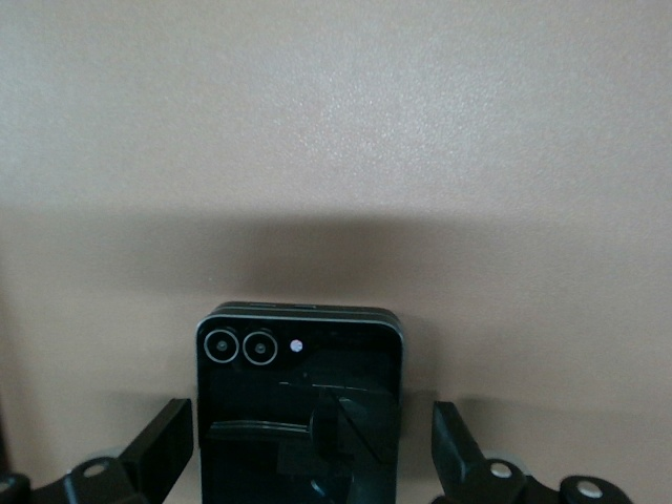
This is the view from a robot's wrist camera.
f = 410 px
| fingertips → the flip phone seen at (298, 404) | 29 mm. |
